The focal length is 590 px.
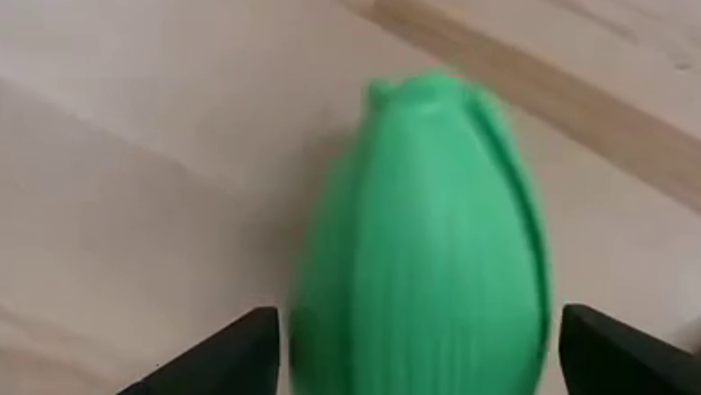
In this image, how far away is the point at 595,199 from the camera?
0.127 m

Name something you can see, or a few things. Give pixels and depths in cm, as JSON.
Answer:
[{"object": "green fruit", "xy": [418, 302], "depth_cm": 9.1}]

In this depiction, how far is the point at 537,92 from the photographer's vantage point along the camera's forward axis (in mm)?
120

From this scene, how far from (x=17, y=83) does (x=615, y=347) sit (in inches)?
4.80

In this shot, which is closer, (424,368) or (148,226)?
(424,368)

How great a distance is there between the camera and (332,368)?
9.8cm

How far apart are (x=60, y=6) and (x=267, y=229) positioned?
0.060 m

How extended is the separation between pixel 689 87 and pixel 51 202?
0.138 m

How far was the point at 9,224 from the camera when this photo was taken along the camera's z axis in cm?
13.2

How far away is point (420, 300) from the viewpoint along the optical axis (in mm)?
91

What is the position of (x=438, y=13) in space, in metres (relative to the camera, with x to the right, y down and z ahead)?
(0.017, -0.036, 0.116)

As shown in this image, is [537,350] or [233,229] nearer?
[537,350]

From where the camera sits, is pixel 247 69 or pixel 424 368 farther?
pixel 247 69

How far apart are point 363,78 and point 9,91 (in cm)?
7.2

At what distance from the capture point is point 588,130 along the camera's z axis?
12.2 centimetres

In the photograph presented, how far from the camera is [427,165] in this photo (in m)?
0.091

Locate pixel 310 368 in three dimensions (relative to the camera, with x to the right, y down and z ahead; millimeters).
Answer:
(-7, 30, 102)

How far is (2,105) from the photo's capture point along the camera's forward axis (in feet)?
0.405
